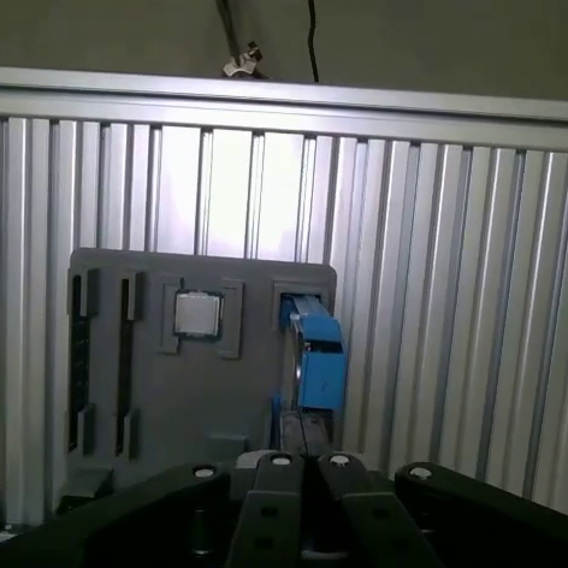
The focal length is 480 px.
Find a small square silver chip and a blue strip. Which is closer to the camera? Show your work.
Small square silver chip: pixel (197, 314), depth ~ 35.6 cm
Blue strip: pixel (317, 359), depth ~ 21.5 cm
Compare the depths: 21.5 < 35.6
Closer to the camera: blue strip
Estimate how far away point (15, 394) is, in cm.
38.6
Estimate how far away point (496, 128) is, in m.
0.35
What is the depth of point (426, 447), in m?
0.38
